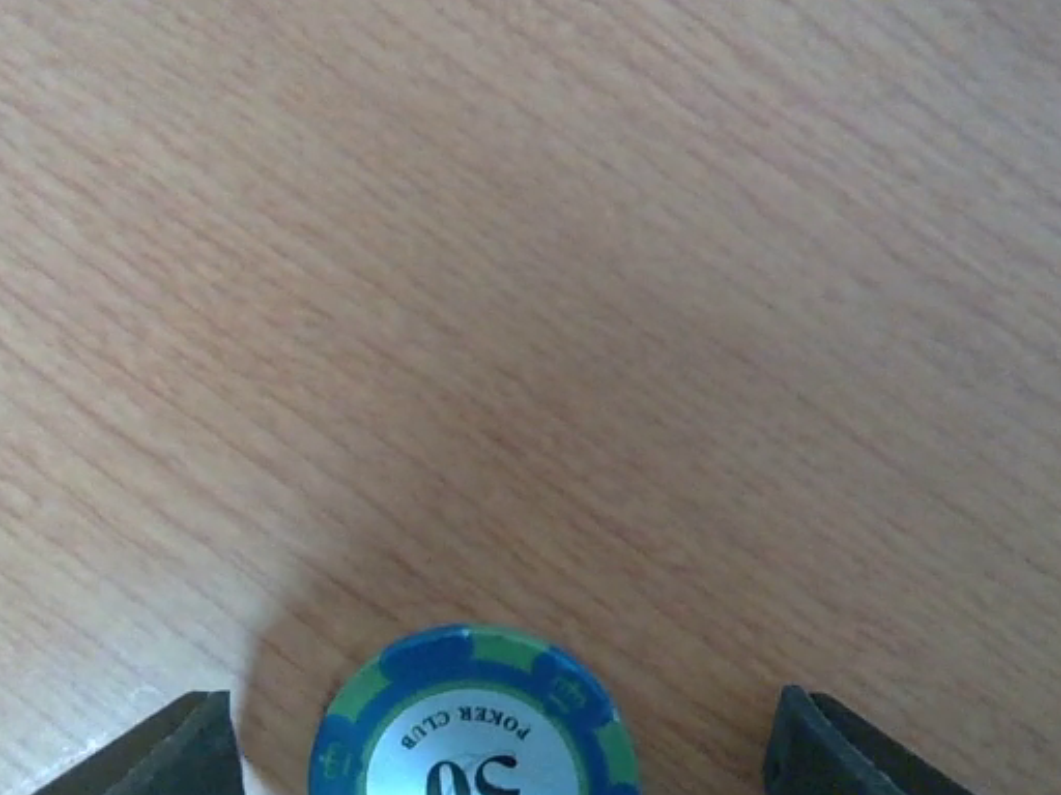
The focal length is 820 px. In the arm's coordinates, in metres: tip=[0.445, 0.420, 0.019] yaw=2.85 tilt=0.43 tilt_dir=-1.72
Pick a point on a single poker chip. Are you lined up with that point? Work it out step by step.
Single poker chip: pixel (475, 783)
Going straight down, the gripper lands at: (503, 735)
Offset right in the image ≈ -0.004 m
Offset up in the image ≈ -0.005 m
Image right, in the arm's axes = (cos(yaw), sin(yaw)) = (cos(2.85), sin(2.85)) = (-0.958, 0.287)
Image up, in the arm's axes = (-sin(yaw), cos(yaw)) = (-0.287, -0.958)
Move = offset right × image right + offset up × image up = -0.004 × (-0.958, 0.287) + (-0.005) × (-0.287, -0.958) = (0.005, 0.004) m
Goal = tip + move = (0.445, 0.420) + (0.005, 0.004) = (0.450, 0.424) m
Length of the move = √(0.005² + 0.004²) = 0.006 m
Lined up (within 0.02 m)? 0.006 < 0.02, so yes
